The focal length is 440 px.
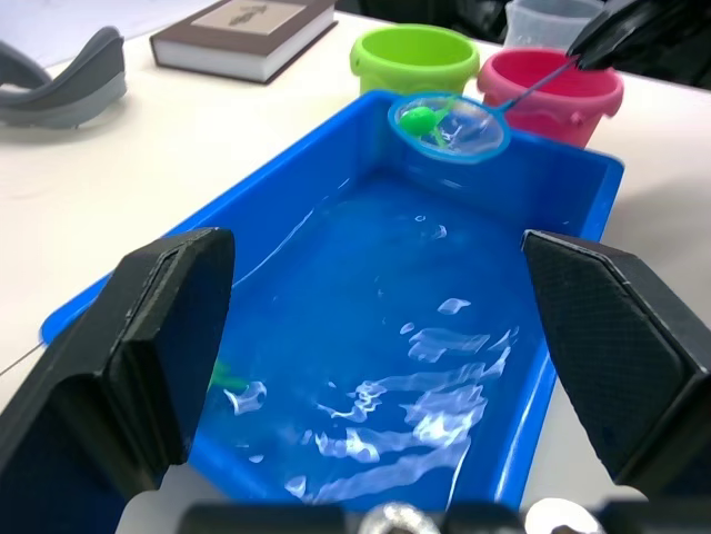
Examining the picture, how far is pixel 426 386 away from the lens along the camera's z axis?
23.6cm

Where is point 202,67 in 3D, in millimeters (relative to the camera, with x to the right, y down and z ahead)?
(-197, -259, 571)

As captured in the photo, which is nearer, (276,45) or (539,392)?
(539,392)

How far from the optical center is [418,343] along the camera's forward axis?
0.845ft

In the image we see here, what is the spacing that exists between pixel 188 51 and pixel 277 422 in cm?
53.0

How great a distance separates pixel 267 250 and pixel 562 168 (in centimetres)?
20.9

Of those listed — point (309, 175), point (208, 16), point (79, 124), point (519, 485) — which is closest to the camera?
point (519, 485)

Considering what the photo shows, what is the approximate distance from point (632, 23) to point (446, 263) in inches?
7.00

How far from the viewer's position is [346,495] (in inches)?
7.63

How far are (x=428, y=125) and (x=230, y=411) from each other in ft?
0.613

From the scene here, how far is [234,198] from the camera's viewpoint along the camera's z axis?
0.831 ft

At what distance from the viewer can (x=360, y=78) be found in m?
0.389

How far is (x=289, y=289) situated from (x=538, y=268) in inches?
8.27

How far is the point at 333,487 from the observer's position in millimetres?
196

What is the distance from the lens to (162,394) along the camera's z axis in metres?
0.062

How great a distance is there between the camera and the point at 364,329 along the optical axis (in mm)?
264

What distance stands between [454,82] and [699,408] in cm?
35.7

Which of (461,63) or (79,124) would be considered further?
(79,124)

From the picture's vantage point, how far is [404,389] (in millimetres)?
234

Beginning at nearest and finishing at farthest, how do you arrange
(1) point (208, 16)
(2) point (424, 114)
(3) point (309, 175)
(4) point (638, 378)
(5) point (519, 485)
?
(4) point (638, 378), (5) point (519, 485), (2) point (424, 114), (3) point (309, 175), (1) point (208, 16)

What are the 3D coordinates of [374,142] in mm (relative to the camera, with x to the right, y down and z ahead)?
(18, -99, 356)

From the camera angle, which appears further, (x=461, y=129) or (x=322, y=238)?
(x=322, y=238)

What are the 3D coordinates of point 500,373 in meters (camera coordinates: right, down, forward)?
(0.082, 0.060, 0.242)
